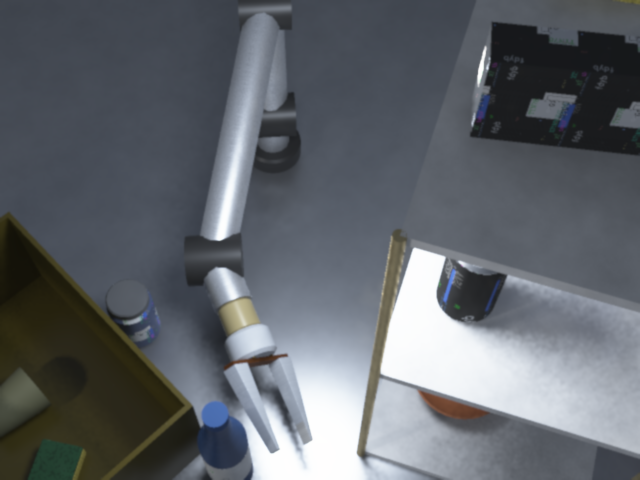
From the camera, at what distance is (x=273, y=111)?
1.29 meters

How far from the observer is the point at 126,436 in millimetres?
1166

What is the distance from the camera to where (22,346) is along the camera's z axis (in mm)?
1230

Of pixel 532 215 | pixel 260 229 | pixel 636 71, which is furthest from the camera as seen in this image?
pixel 260 229

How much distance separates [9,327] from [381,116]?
68.3 cm

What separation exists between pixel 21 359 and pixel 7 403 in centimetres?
10.7

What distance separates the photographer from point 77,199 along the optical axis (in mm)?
1360

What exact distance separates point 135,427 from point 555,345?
584mm

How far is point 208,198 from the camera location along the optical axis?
115.6 cm

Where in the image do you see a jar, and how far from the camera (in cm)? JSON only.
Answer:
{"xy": [133, 311], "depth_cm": 114.7}

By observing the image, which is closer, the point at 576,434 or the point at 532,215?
the point at 532,215

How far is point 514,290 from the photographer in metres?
0.95

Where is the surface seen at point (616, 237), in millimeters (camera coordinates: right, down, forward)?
(228, -2, 658)

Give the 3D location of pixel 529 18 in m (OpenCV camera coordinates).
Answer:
(0.189, -0.200, 0.773)

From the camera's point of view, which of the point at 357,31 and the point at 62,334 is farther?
the point at 357,31

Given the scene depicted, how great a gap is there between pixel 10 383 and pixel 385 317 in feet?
1.99

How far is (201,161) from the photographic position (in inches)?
55.12

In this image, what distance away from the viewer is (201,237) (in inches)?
44.82
